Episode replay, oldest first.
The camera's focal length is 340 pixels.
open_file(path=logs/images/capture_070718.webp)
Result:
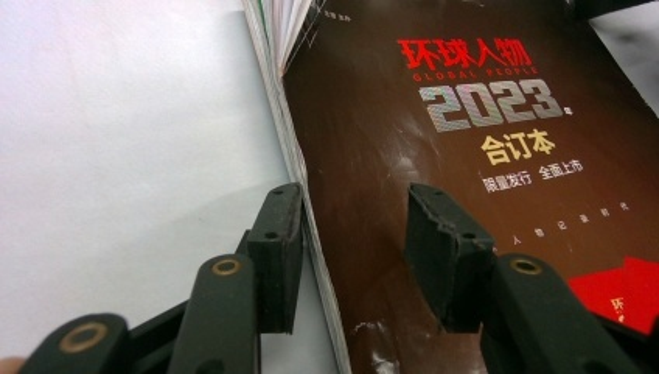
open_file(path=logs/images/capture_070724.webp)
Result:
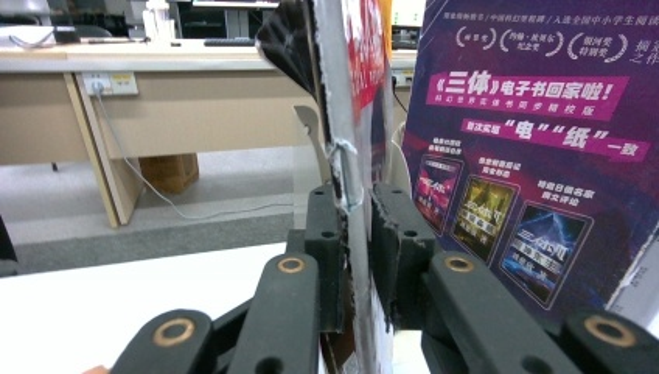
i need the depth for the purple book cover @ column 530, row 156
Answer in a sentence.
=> The camera is separated from the purple book cover @ column 530, row 156 by 22.3 cm.
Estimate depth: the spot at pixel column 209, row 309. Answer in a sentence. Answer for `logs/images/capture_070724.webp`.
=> In camera coordinates, the spot at pixel column 209, row 309 has a depth of 30.8 cm.
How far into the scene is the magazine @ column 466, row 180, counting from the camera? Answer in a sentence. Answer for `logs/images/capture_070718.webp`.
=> The distance from the camera to the magazine @ column 466, row 180 comes out to 12.5 cm.
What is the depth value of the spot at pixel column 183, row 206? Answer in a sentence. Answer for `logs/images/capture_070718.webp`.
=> Measured from the camera, the spot at pixel column 183, row 206 is 11.4 cm away.
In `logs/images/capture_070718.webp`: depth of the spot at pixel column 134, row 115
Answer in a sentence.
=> The estimated depth of the spot at pixel column 134, row 115 from the camera is 12.2 cm.
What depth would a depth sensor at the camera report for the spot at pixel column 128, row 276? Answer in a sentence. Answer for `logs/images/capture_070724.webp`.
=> The camera is separated from the spot at pixel column 128, row 276 by 34.0 cm.
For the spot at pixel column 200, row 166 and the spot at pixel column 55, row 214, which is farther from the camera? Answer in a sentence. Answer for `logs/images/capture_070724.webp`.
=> Comparing how far the spot at pixel column 200, row 166 and the spot at pixel column 55, row 214 are from the camera, the farther is the spot at pixel column 200, row 166.
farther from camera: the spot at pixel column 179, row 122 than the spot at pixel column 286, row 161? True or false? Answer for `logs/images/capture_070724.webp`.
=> false
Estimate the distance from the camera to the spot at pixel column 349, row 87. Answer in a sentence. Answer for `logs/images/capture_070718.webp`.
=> Along the camera's viewing axis, the spot at pixel column 349, row 87 is 12.6 cm out.
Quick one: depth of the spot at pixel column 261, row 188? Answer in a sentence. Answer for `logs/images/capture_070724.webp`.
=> Looking through the camera, the spot at pixel column 261, row 188 is about 189.9 cm away.
